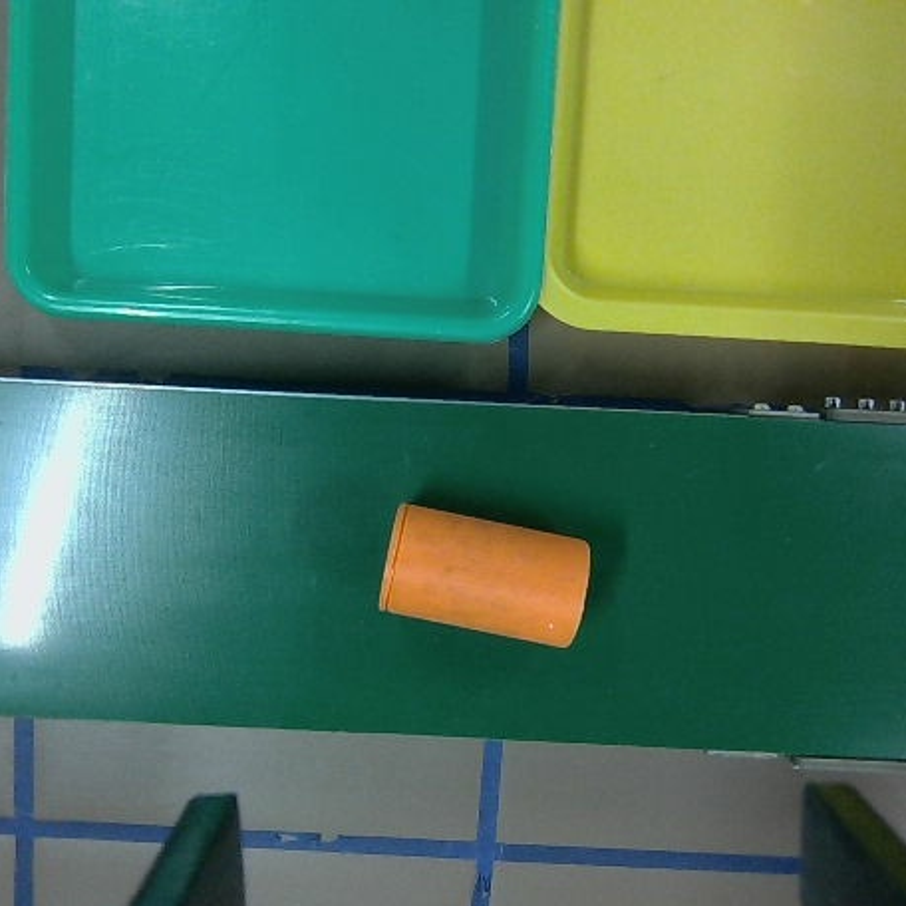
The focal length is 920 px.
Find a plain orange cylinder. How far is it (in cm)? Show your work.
Location: (457, 571)
Edge pixels: (389, 556), (585, 596)
Span in the image = √((585 − 389)² + (596 − 556)²) = 200 px
Real span ≈ 8.2 cm
Distance = focal length × real span / span in the image = 920 × 8.2 / 200 = 37.7 cm
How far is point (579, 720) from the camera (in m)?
0.415
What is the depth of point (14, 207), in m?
0.430
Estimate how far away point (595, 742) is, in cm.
41.6
